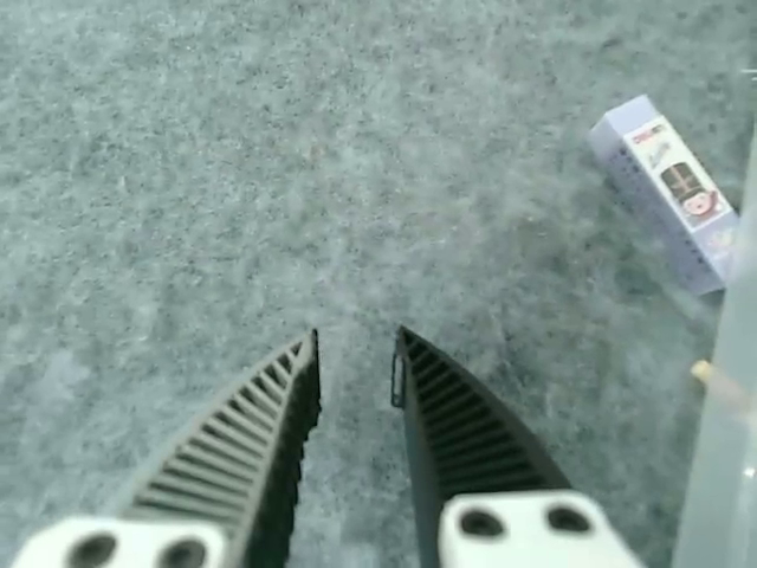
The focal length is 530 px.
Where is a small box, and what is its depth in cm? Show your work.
Pixel: (667, 191)
Edges: (612, 108), (728, 275)
Size in pixels = √((728 − 612)² + (275 − 108)²) = 203 px
True size ≈ 6.1 cm
Distance from the camera = focal length × true size ÷ size in pixels = 530 × 6.1 ÷ 203 = 15.9 cm
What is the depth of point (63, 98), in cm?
18.6
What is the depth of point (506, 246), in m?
0.17
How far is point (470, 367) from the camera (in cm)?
16.1
